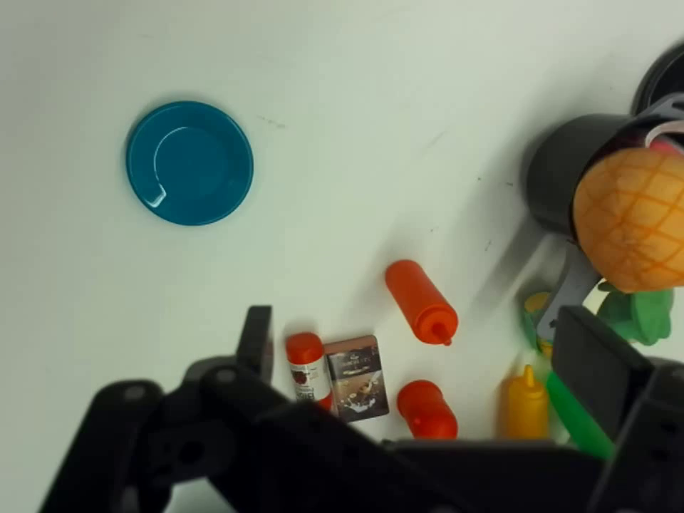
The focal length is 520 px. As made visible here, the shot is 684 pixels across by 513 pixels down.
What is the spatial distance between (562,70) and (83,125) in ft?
1.268

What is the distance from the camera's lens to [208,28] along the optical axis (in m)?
0.387

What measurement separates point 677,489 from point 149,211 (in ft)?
1.337

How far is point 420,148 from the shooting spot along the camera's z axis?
0.443 m

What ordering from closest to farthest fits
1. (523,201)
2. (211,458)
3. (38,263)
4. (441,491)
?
(441,491) < (211,458) < (38,263) < (523,201)

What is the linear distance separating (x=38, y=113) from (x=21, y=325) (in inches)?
7.15

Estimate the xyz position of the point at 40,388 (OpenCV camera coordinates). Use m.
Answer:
(-0.271, 0.119, 0.455)

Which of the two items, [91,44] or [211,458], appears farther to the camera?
[91,44]

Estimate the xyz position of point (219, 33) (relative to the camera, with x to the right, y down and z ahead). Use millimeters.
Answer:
(-93, -168, 389)

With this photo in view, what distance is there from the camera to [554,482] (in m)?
0.089

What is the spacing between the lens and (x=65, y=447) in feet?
1.565

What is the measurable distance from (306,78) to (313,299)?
0.189m

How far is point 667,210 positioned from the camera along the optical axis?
1.106ft

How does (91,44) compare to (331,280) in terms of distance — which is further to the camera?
(331,280)

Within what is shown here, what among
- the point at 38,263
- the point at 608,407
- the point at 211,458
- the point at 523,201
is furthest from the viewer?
the point at 523,201

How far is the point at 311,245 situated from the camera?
454 millimetres

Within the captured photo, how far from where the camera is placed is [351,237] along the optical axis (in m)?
0.458

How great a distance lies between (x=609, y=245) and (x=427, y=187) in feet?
0.496

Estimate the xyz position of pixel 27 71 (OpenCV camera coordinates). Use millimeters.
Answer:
(-234, -138, 376)

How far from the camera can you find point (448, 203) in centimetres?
46.3

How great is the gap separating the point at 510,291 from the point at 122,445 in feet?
1.496

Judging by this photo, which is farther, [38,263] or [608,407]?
[38,263]

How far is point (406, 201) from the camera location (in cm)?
45.6
